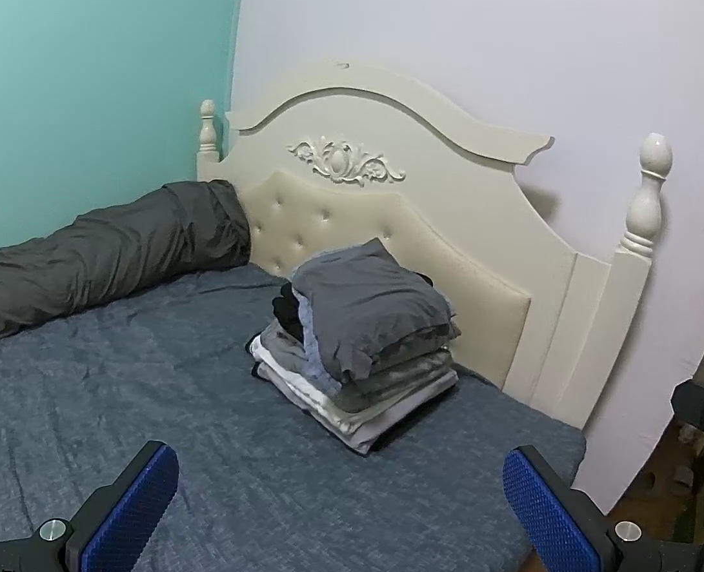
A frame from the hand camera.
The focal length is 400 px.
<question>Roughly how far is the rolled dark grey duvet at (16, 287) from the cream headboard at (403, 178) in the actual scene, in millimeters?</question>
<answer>1052 millimeters.</answer>
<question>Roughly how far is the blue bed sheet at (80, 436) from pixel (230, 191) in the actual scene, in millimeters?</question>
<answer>901 millimeters.</answer>
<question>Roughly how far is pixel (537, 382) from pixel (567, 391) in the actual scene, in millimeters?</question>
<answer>71 millimeters.</answer>
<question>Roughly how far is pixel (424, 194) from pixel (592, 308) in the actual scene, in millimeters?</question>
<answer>409 millimeters.</answer>
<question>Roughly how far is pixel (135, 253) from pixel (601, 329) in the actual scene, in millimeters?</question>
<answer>1177 millimeters.</answer>
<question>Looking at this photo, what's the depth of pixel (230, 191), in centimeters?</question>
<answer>125.5 centimeters.</answer>
